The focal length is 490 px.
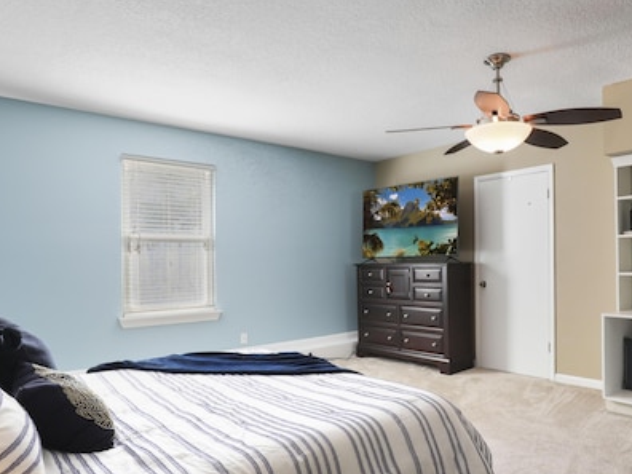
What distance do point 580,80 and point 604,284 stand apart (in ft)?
5.90

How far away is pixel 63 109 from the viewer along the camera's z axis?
4.41 metres

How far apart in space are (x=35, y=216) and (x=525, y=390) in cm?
433

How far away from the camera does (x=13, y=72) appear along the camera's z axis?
12.0ft

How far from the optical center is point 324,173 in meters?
5.99

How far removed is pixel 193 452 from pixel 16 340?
85 cm

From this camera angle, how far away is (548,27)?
2659 mm

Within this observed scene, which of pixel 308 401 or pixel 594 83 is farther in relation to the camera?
pixel 594 83

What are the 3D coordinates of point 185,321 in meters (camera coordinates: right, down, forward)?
(-1.22, 0.82, 4.90)

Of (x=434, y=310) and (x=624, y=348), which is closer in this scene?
(x=624, y=348)

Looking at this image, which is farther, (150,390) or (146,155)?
(146,155)

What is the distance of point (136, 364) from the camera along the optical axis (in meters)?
2.97

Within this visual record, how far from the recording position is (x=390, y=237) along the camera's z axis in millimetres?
5857

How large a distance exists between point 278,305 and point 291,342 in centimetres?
45

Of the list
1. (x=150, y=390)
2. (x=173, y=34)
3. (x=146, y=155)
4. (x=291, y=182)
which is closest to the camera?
(x=150, y=390)

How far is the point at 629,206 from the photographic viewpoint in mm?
3676

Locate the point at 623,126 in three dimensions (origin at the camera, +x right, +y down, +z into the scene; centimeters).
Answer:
(227, -82, 339)

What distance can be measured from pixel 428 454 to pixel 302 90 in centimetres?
282

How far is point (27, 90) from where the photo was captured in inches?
157

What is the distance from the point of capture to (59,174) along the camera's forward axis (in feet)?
14.3

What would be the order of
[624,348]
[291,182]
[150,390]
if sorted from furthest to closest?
[291,182] > [624,348] > [150,390]

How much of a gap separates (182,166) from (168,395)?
9.93 feet

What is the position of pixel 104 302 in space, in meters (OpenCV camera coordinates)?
(-1.79, 0.58, 4.51)
